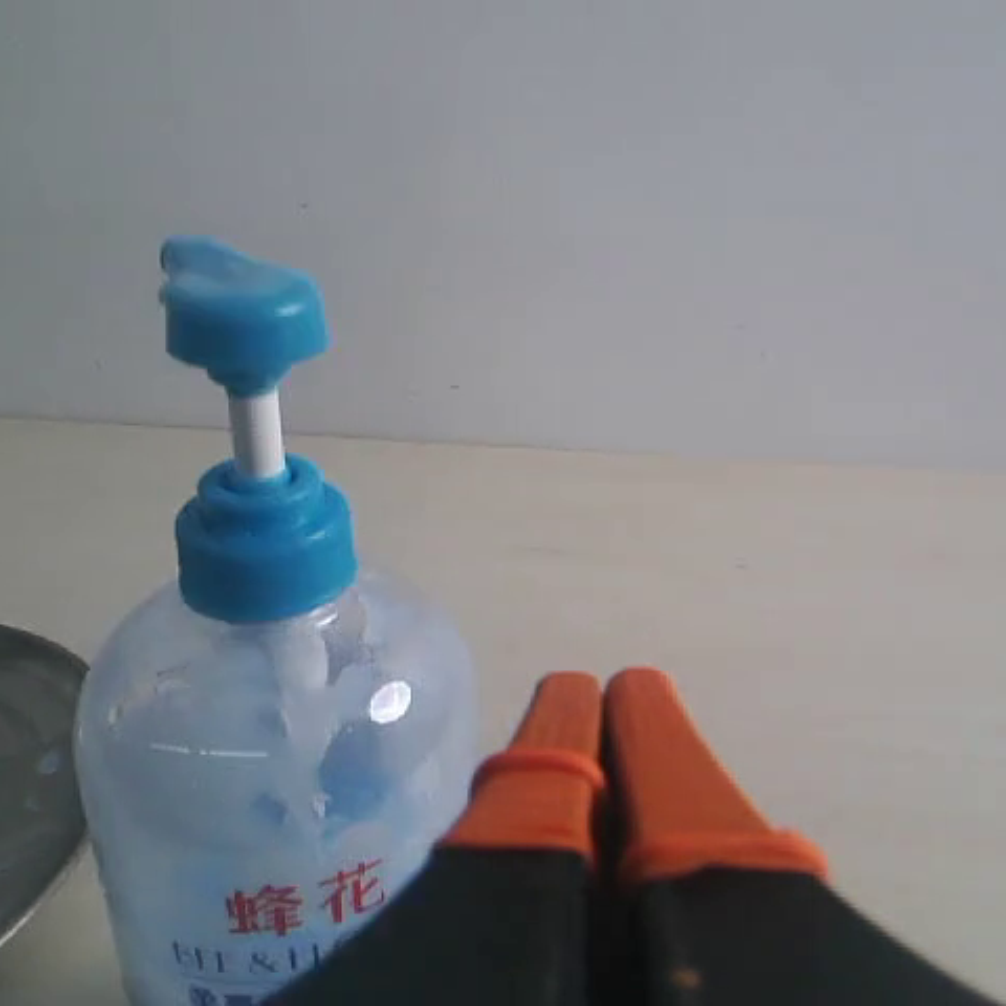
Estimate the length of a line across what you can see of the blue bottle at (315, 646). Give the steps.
Actual span ≈ 7.7 cm
Edges: (131, 613), (471, 675)
Apparent span = √((471 - 131)² + (675 - 613)²) = 346 px
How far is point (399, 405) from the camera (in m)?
0.738
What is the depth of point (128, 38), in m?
0.624
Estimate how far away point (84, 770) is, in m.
0.215
